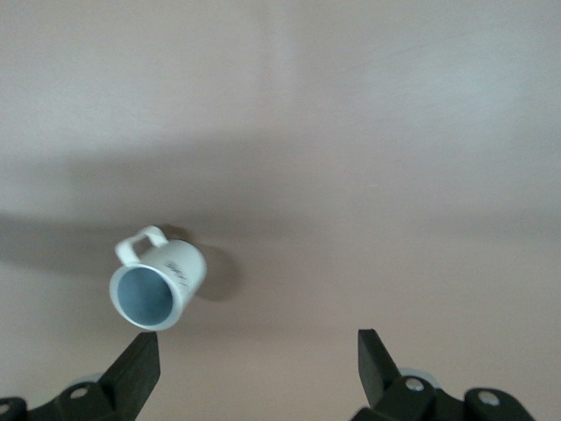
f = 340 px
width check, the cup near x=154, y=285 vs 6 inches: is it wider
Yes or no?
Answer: No
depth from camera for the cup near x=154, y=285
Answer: 17.1 inches
